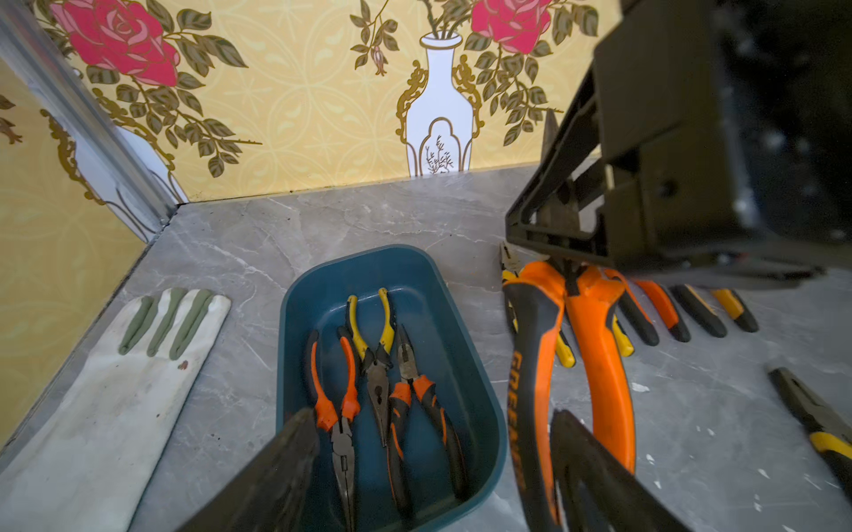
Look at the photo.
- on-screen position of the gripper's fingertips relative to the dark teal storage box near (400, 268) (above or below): Below
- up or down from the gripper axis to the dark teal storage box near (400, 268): Down
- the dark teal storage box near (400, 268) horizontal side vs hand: Left
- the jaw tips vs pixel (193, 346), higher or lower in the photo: Lower
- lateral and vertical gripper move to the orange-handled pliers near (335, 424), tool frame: Left 8.3 cm / down 15.6 cm
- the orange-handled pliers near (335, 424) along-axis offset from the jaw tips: 11.2 cm
